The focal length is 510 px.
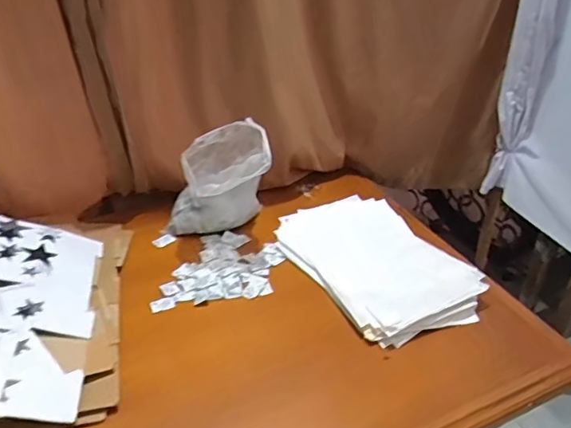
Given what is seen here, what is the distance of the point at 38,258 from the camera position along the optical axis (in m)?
0.909

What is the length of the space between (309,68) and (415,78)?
0.904 feet

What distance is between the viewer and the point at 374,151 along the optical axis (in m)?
1.350

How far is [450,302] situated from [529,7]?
749mm

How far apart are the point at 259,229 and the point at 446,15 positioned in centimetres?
69.4

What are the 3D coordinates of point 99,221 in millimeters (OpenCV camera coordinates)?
(-399, 17, 1132)

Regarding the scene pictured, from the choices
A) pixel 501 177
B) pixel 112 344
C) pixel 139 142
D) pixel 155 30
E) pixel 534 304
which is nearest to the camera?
pixel 112 344

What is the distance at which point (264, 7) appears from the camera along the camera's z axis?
98.9cm

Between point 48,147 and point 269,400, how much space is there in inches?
25.97

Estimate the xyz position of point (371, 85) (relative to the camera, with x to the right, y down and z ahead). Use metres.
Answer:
(0.207, -0.308, 1.228)

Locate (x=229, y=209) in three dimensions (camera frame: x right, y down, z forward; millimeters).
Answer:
(-117, -10, 1086)

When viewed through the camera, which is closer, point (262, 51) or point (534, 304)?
point (262, 51)

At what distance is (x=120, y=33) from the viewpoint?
0.933 metres

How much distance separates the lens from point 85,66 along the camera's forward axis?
0.960 metres

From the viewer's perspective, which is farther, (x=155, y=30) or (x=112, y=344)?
(x=155, y=30)

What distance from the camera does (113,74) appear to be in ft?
3.152

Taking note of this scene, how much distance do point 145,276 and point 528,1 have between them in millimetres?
1027

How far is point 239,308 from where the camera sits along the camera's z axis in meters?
0.913

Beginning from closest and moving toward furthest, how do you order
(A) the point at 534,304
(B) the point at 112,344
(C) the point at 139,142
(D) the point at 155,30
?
(B) the point at 112,344 → (D) the point at 155,30 → (C) the point at 139,142 → (A) the point at 534,304

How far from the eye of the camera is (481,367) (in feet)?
3.086

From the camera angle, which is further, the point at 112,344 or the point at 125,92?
the point at 125,92

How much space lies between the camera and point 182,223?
110.2 centimetres

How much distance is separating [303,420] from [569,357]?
0.482 m
